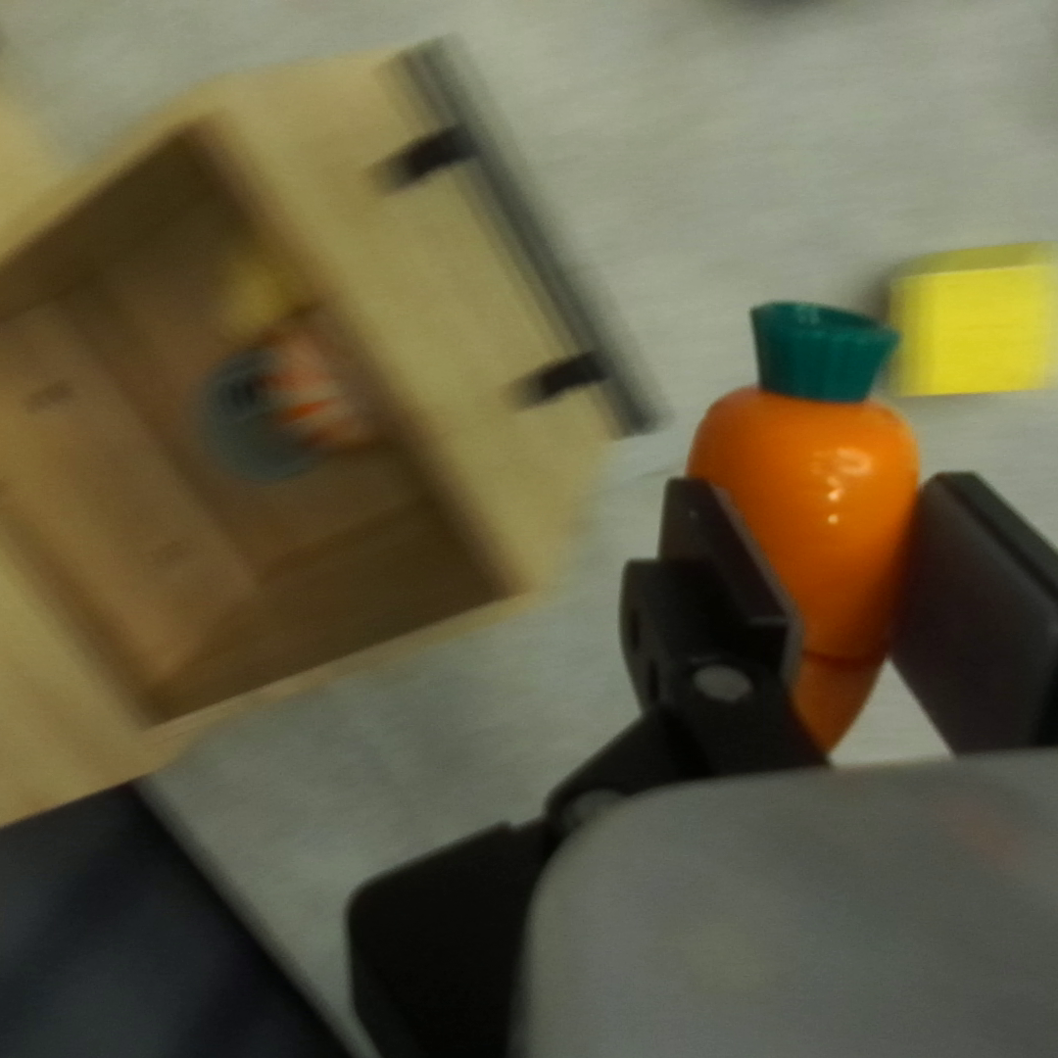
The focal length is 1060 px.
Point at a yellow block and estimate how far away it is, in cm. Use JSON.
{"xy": [981, 299], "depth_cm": 32.3}
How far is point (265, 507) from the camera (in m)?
0.47
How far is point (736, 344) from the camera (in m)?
0.38
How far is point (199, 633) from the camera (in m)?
0.43
